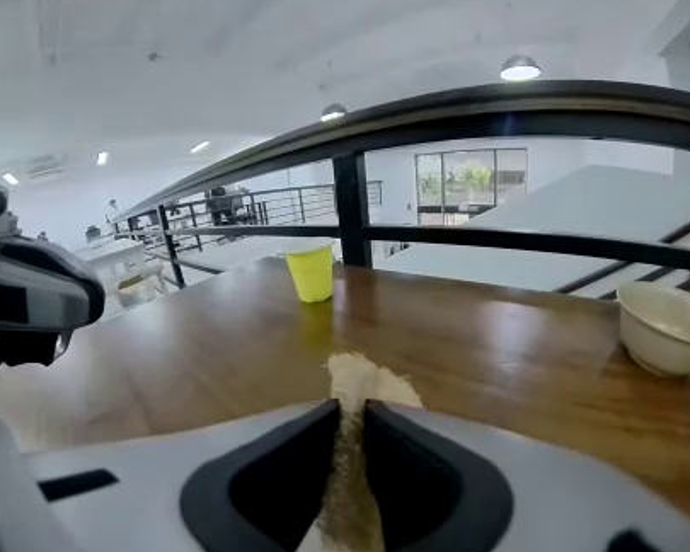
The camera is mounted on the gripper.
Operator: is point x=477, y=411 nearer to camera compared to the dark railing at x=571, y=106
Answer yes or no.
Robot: Yes.
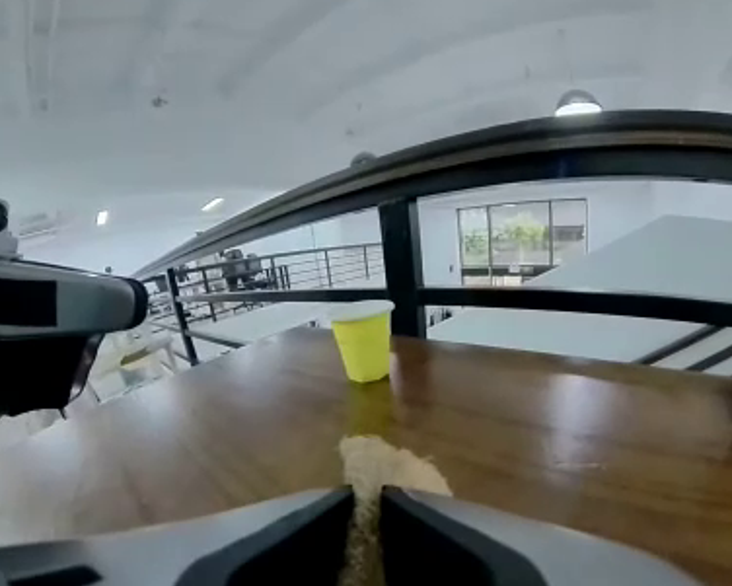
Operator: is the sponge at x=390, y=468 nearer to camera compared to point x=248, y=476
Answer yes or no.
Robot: Yes.
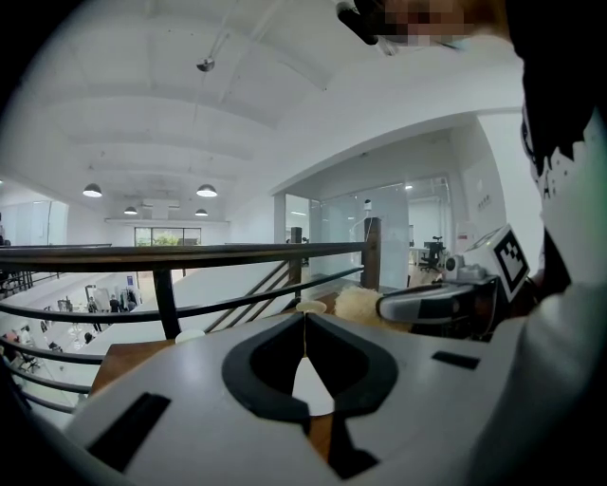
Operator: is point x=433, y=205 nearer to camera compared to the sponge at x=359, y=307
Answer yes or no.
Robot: No.
